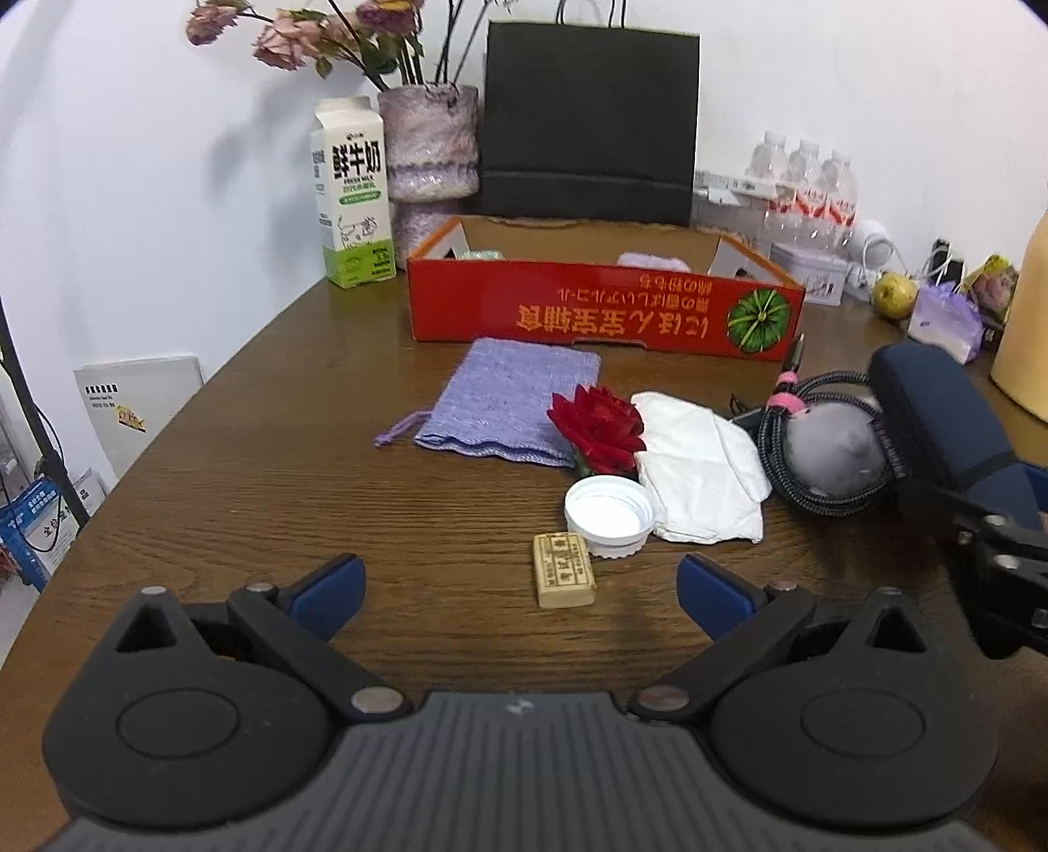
Q: Which one is the better candidate to cover up the other by being placed over it, the milk carton seen at <347, 143> or the small yellowish eraser seen at <565, 580>?
A: The milk carton.
Q: If a gripper can open just wide enough to grasp the milk carton seen at <347, 143>, can it open wide enough to grasp the small yellowish eraser seen at <565, 580>?
A: Yes.
